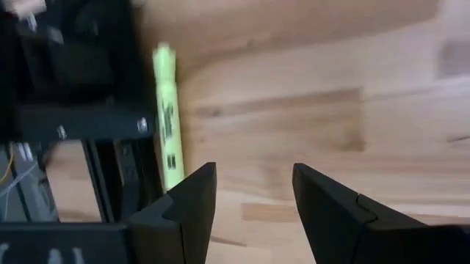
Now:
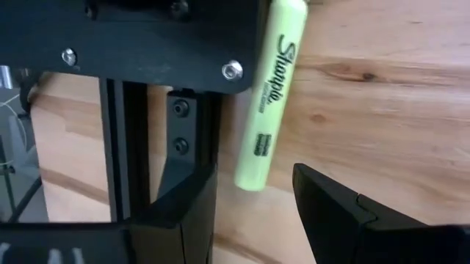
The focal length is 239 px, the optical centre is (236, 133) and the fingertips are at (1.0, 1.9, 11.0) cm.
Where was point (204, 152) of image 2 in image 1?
[143, 173]
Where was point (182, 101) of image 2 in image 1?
[124, 147]
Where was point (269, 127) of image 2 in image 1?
[171, 153]
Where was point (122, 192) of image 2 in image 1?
[107, 210]
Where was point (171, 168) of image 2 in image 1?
[129, 188]
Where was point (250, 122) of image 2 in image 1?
[162, 151]
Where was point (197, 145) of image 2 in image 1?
[140, 170]
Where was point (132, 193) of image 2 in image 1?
[113, 211]
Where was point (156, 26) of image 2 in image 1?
[102, 108]
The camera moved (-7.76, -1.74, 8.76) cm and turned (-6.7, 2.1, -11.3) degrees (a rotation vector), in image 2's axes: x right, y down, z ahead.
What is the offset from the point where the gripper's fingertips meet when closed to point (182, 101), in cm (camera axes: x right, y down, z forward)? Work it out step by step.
In image 1: (124, 147)
Lens distortion: small
Corrected for the turn = (124, 147) rotated by (6.7, -2.1, 11.3) degrees = (115, 96)
Parallax in x = 115 − 182 = -67 px
Pixels from centre = 115 − 236 = -121 px
Depth = (focal length × move right − pixels from centre × move ahead) ÷ parallax = (239 × (-7.76) − (-121) × 8.76) ÷ (-67) = (-1854.64 − (-1059.96)) ÷ (-67) = -794.68 ÷ (-67) = 11.9 cm
Right of the camera = (x − centre x) × depth ÷ focal length = (182 − 236) × 11.9 ÷ 239 = -2.7 cm
Down from the camera = (y − centre y) × depth ÷ focal length = (101 − 133) × 11.9 ÷ 239 = -1.6 cm
From the fingertips = (right, down, depth) − fingertips = (-2.7, -1.6, 11.9) − (1.0, 1.9, 11.0) = (-3.7, -3.5, 0.9) cm
Would the fingertips close on that exact spot? no
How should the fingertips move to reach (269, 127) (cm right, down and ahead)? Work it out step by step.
In image 1: (171, 153)
Lens distortion: small
Corrected for the turn = (171, 153) rotated by (6.7, -2.1, 11.3) degrees = (162, 111)
Parallax in x = 162 − 269 = -107 px
Pixels from centre = 162 − 236 = -74 px
Depth = (focal length × move right − pixels from centre × move ahead) ÷ parallax = (239 × (-7.76) − (-74) × 8.76) ÷ (-107) = (-1854.64 − (-648.24)) ÷ (-107) = -1206.4 ÷ (-107) = 11.3 cm
Right of the camera = (x − centre x) × depth ÷ focal length = (269 − 236) × 11.3 ÷ 239 = 1.6 cm
Down from the camera = (y − centre y) × depth ÷ focal length = (127 − 133) × 11.3 ÷ 239 = -0.3 cm
From the fingertips = (right, down, depth) − fingertips = (1.6, -0.3, 11.3) − (1.0, 1.9, 11.0) = (0.6, -2.2, 0.3) cm
Would the fingertips close on that exact spot? no
